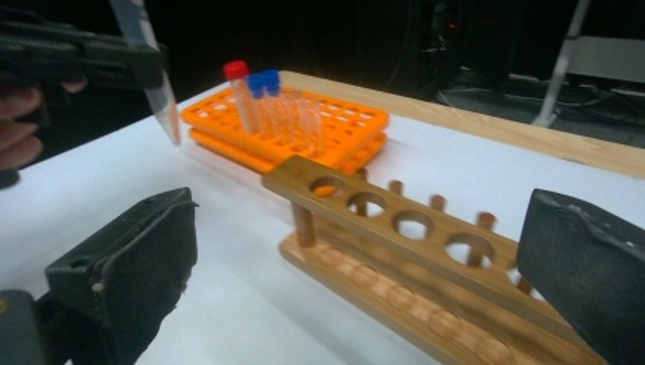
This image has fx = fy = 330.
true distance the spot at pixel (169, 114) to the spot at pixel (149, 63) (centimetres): 3.7
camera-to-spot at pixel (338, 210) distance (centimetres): 19.2
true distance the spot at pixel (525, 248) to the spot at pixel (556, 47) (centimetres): 222.0
